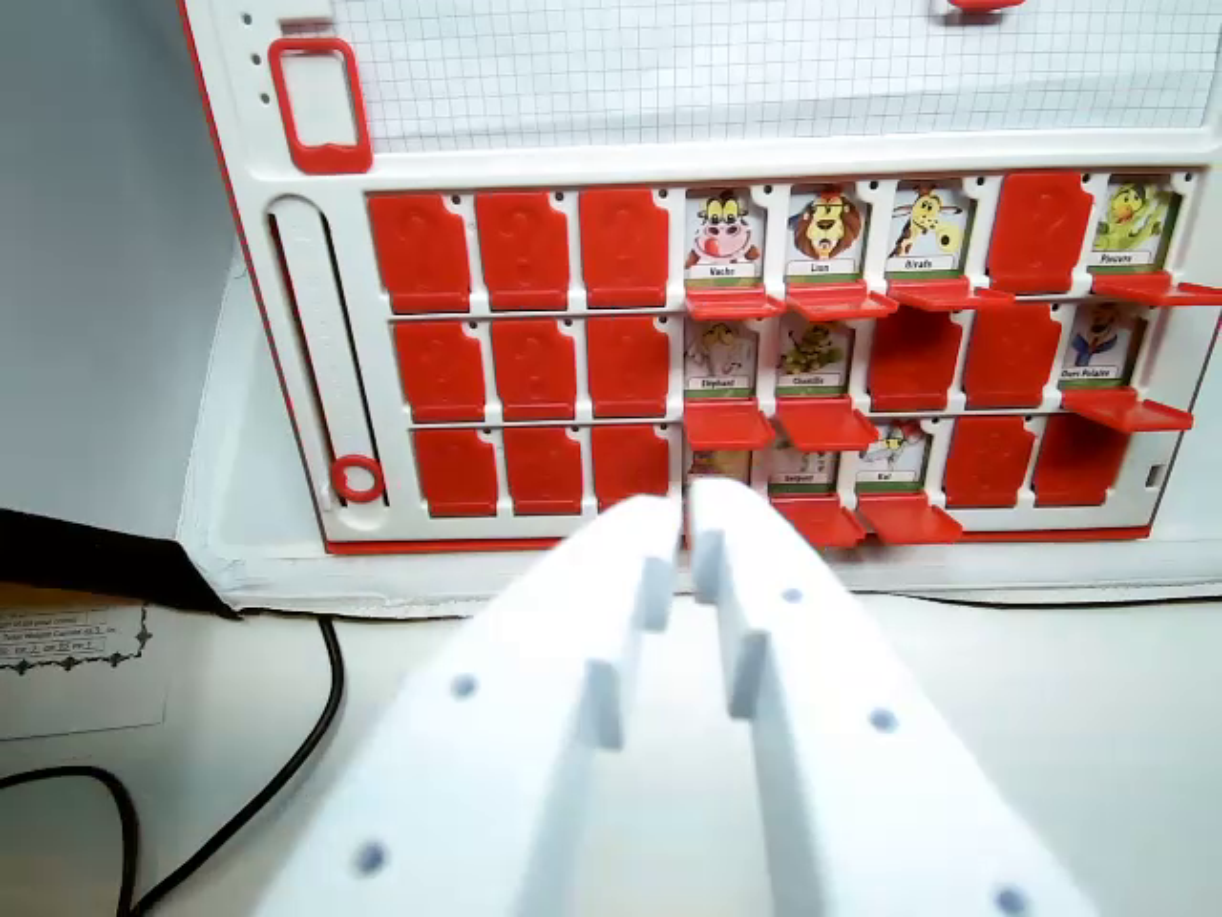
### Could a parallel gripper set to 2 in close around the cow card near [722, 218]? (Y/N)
Y

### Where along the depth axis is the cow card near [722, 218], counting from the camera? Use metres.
0.206 m, roughly.

